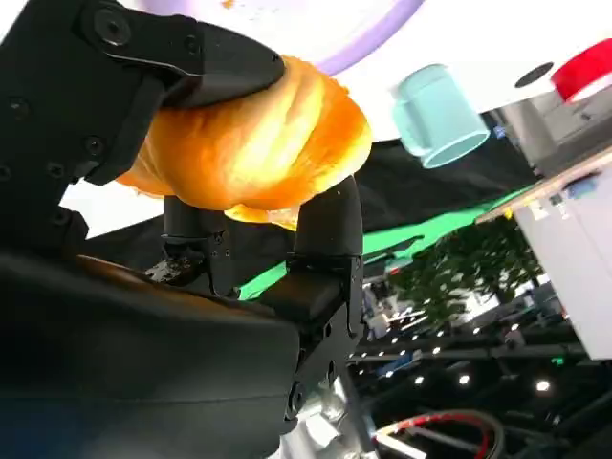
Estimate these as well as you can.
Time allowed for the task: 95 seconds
> Roughly how far is the spot at pixel x=591, y=392 from the mug at x=440, y=114 in the actual scene (metres)? Round it.
roughly 4.38 meters
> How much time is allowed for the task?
95 seconds
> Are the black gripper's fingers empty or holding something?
They are holding something.
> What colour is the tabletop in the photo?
The tabletop is white.
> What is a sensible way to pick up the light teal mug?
Grip it by its handle.
> From the camera's point of view, is the spot at pixel x=555, y=61 or the spot at pixel x=591, y=392 farther away?
the spot at pixel x=591, y=392
